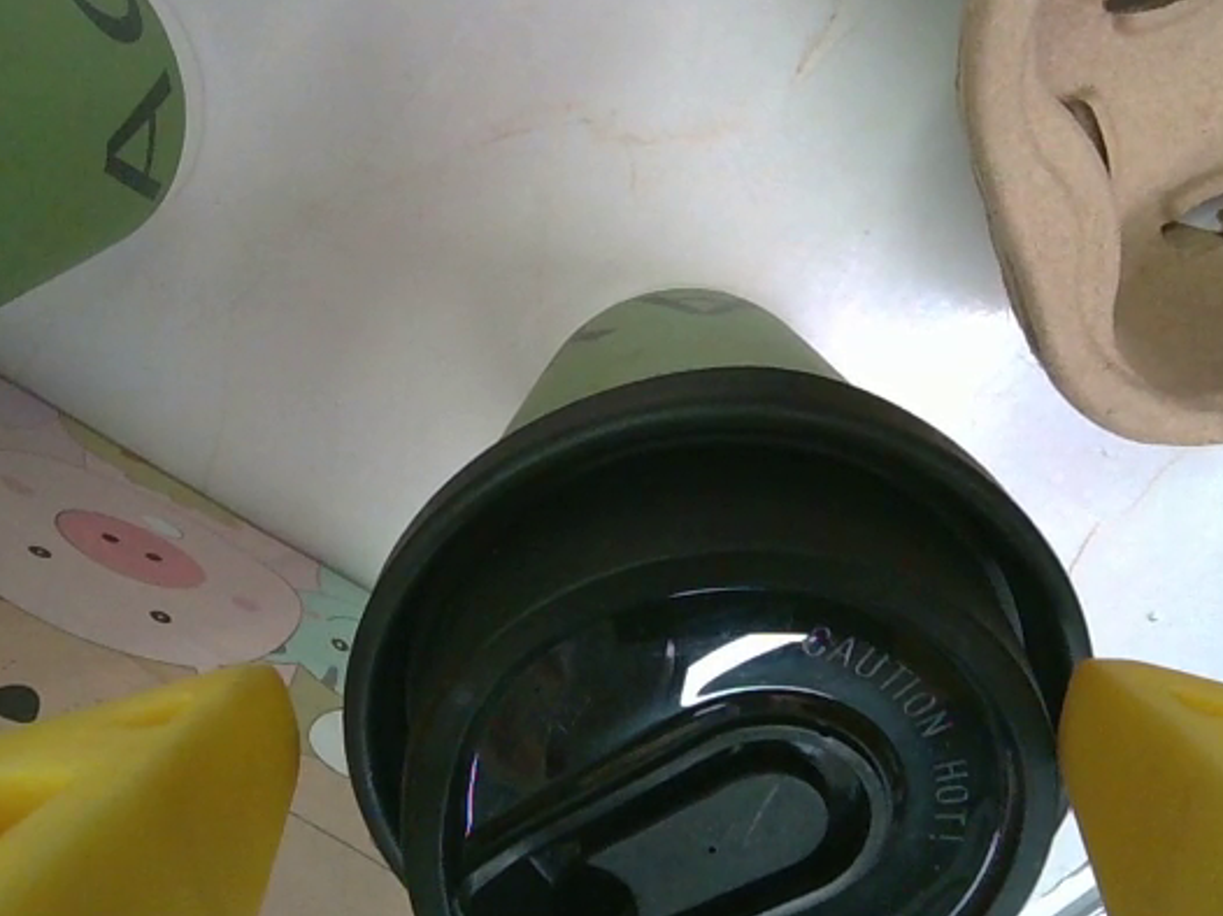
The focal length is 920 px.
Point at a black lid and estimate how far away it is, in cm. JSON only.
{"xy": [719, 652], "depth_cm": 8.9}
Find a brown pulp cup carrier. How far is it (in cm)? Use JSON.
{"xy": [1184, 45], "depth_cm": 17.6}
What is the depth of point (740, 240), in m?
0.199
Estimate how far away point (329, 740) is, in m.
0.170
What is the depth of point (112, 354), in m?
0.204
